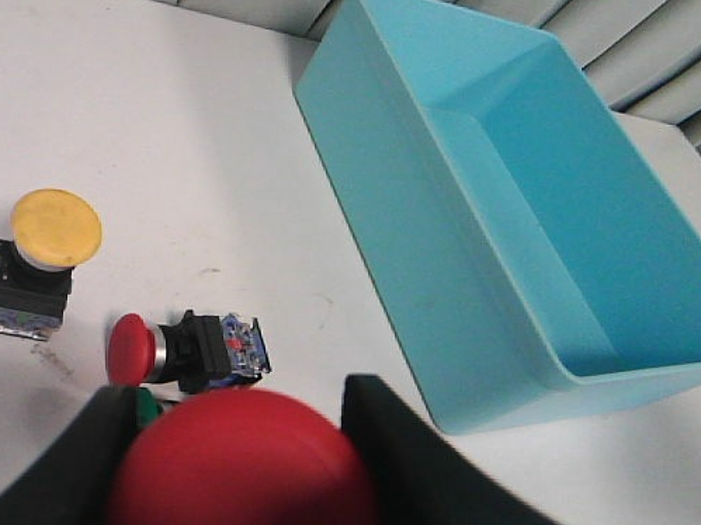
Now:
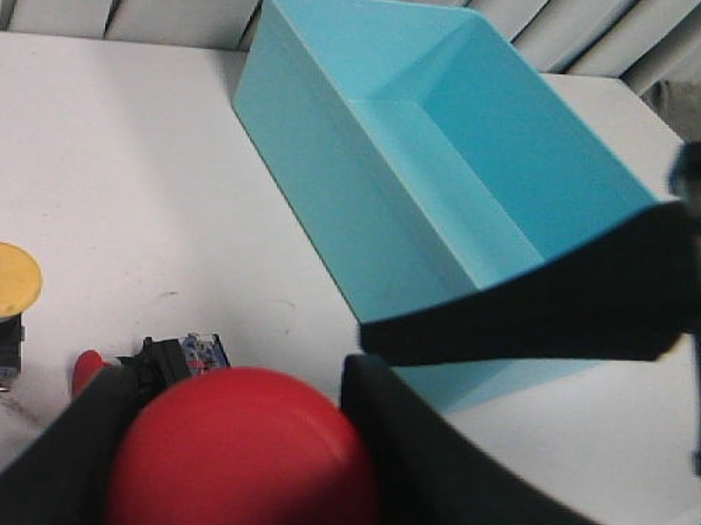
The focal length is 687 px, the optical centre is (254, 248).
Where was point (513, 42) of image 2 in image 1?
[583, 72]
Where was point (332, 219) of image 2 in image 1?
[382, 221]
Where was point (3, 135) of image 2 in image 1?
[69, 86]
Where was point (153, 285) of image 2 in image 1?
[197, 259]
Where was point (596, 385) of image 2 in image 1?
[618, 429]
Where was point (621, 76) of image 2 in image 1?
[679, 124]
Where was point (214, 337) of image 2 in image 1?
[253, 320]
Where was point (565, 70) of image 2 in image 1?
[625, 109]
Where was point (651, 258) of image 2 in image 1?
moved
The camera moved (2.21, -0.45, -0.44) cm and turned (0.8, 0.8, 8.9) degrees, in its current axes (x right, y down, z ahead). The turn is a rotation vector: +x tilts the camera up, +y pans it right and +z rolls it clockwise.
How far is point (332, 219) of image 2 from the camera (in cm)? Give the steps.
In image 1: (382, 221)
Lens distortion: small
Without the rotation = (382, 221) rotated by (-0.8, -0.8, -8.9) degrees = (367, 212)
Shift in x = 367 − 332 = 35 px
Pixels from centre = 367 − 254 = 113 px
Depth = (focal length × move right − pixels from centre × move ahead) / shift = (687 × 2.21 − 113 × (-0.44)) / 35 = (1518.27 − (-49.72)) / 35 = 1567.99 / 35 = 44.8 cm
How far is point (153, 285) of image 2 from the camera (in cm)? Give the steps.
In image 1: (197, 259)
Lens distortion: small
Without the rotation = (197, 259) rotated by (-0.8, -0.8, -8.9) degrees = (190, 278)
Shift in x = 190 − 153 = 37 px
Pixels from centre = 190 − 254 = -64 px
Depth = (focal length × move right − pixels from centre × move ahead) / shift = (687 × 2.21 − (-64) × (-0.44)) / 37 = (1518.27 − 28.16) / 37 = 1490.11 / 37 = 40.3 cm
